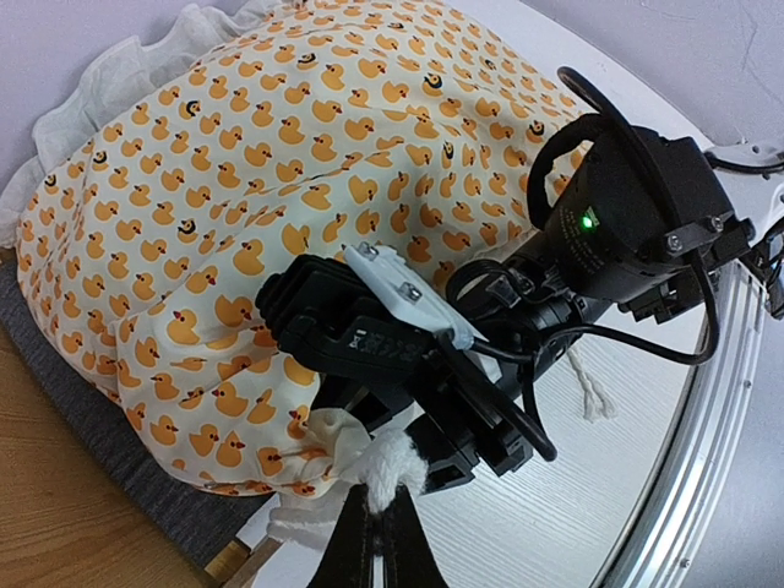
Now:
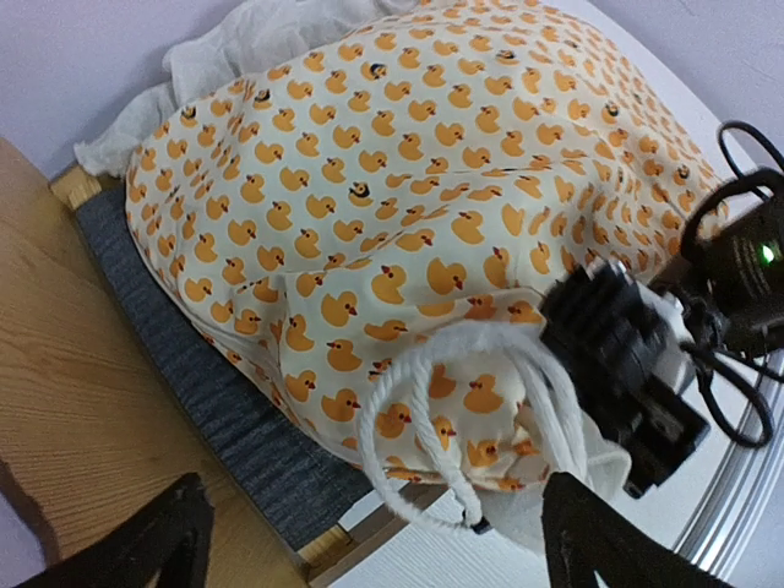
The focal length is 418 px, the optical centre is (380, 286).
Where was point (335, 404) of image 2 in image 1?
[159, 430]
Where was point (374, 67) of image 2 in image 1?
[189, 106]
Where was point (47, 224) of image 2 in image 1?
out of view
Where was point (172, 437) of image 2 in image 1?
[71, 475]
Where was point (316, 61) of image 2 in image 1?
[142, 113]
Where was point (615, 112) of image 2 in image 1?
[438, 83]
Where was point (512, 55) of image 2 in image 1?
[312, 58]
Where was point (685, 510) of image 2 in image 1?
[637, 478]
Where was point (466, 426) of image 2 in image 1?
[253, 438]
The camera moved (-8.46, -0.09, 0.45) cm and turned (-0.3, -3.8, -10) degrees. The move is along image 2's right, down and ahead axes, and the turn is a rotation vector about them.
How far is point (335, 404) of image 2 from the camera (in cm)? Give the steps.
In image 1: (159, 430)
Lens distortion: too large to triangulate
Estimated depth ≈ 17.9 cm
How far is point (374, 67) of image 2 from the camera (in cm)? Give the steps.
In image 1: (189, 106)
Lens distortion: too large to triangulate
Estimated depth ≈ 24.1 cm
